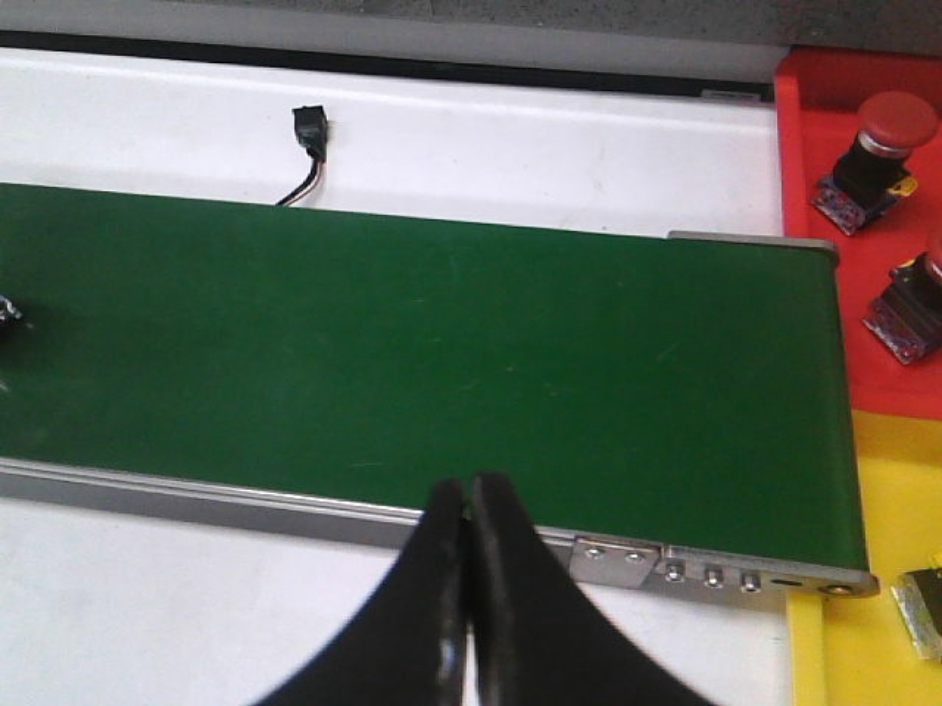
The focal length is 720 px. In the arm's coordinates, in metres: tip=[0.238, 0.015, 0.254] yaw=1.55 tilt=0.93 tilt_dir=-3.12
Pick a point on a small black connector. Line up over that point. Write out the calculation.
Small black connector: pixel (309, 118)
Spot straight below the gripper: (518, 683)
Offset right in the picture ≈ -0.120 m
Offset up in the picture ≈ 0.347 m
Picture right, in the arm's axes = (cos(yaw), sin(yaw)) = (cos(1.55), sin(1.55)) = (0.021, 1.000)
Picture up, in the arm's axes = (-sin(yaw), cos(yaw)) = (-1.000, 0.021)
Move = offset right * picture right + offset up * picture up = -0.120 * (0.021, 1.000) + 0.347 * (-1.000, 0.021) = (-0.350, -0.113) m
New position = tip + move = (0.238, 0.015) + (-0.350, -0.113) = (-0.112, -0.098) m
Distance to move = sqrt((-0.350)^2 + (-0.113)^2) = 0.368 m
Lined up already (within 0.02 m)? 0.368 >= 0.02, so no
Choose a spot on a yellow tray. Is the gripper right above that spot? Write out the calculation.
Yellow tray: pixel (855, 658)
Spot straight below the gripper: (518, 683)
Offset right in the picture ≈ 0.145 m
Offset up in the picture ≈ 0.015 m
Picture right, in the arm's axes = (cos(yaw), sin(yaw)) = (cos(1.55), sin(1.55)) = (0.021, 1.000)
Picture up, in the arm's axes = (-sin(yaw), cos(yaw)) = (-1.000, 0.021)
Move = offset right * picture right + offset up * picture up = 0.145 * (0.021, 1.000) + 0.015 * (-1.000, 0.021) = (-0.012, 0.145) m
New position = tip + move = (0.238, 0.015) + (-0.012, 0.145) = (0.226, 0.160) m
Distance to move = sqrt((-0.012)^2 + 0.145^2) = 0.145 m
Lined up (within 0.02 m)? 0.145 >= 0.02, so no
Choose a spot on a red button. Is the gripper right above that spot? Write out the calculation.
Red button: pixel (898, 118)
Spot straight below the gripper: (518, 683)
Offset right in the picture ≈ 0.205 m
Offset up in the picture ≈ 0.250 m
Picture right, in the arm's axes = (cos(yaw), sin(yaw)) = (cos(1.55), sin(1.55)) = (0.021, 1.000)
Picture up, in the arm's axes = (-sin(yaw), cos(yaw)) = (-1.000, 0.021)
Move = offset right * picture right + offset up * picture up = 0.205 * (0.021, 1.000) + 0.250 * (-1.000, 0.021) = (-0.246, 0.210) m
New position = tip + move = (0.238, 0.015) + (-0.246, 0.210) = (-0.008, 0.225) m
Distance to move = sqrt((-0.246)^2 + 0.210^2) = 0.323 m
Lined up (within 0.02 m)? 0.323 >= 0.02, so no
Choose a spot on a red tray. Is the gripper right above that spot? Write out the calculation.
Red tray: pixel (822, 84)
Spot straight below the gripper: (518, 683)
Offset right in the picture ≈ 0.206 m
Offset up in the picture ≈ 0.339 m
Picture right, in the arm's axes = (cos(yaw), sin(yaw)) = (cos(1.55), sin(1.55)) = (0.021, 1.000)
Picture up, in the arm's axes = (-sin(yaw), cos(yaw)) = (-1.000, 0.021)
Move = offset right * picture right + offset up * picture up = 0.206 * (0.021, 1.000) + 0.339 * (-1.000, 0.021) = (-0.335, 0.213) m
New position = tip + move = (0.238, 0.015) + (-0.335, 0.213) = (-0.097, 0.228) m
Distance to move = sqrt((-0.335)^2 + 0.213^2) = 0.397 m
Lined up (within 0.02 m)? 0.397 >= 0.02, so no
